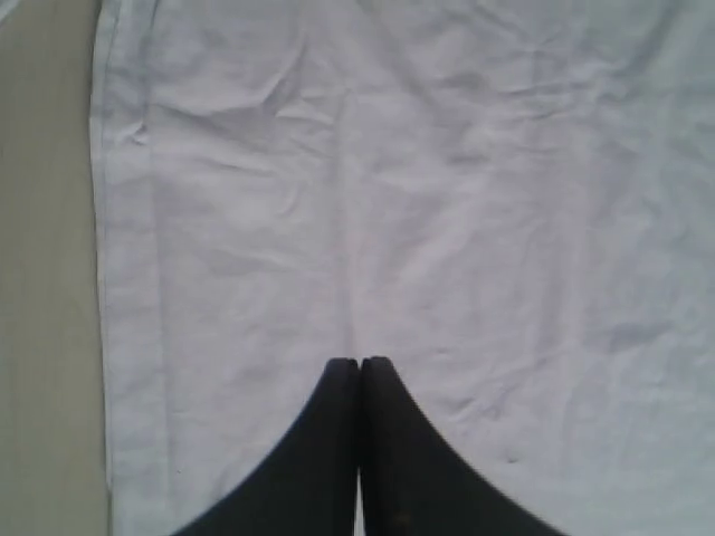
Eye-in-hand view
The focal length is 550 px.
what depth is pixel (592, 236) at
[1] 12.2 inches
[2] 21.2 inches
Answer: 1
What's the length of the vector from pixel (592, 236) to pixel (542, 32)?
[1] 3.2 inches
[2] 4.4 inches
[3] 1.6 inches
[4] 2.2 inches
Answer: 2
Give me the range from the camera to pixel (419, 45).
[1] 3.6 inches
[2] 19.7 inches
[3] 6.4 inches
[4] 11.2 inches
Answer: 4
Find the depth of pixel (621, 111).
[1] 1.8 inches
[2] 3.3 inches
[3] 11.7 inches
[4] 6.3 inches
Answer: 3
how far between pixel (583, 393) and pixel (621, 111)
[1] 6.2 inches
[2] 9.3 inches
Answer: 1
